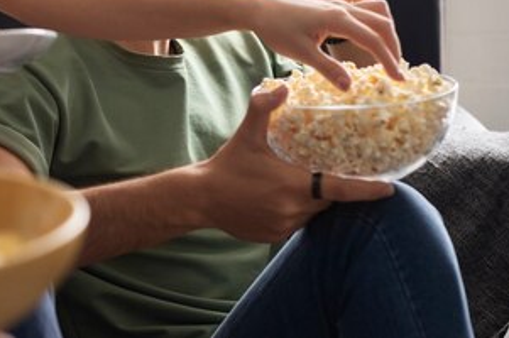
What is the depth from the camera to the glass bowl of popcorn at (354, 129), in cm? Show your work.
Edge pixels: (252, 92), (458, 92)
Actual size across the line of sight ≈ 21.9 cm
Size in the image = 458 − 252 = 206 px
Focal length ≈ 1490 px
Depth = focal length × actual size ÷ size in the image = 1490 × 21.9 ÷ 206 = 158.4 cm
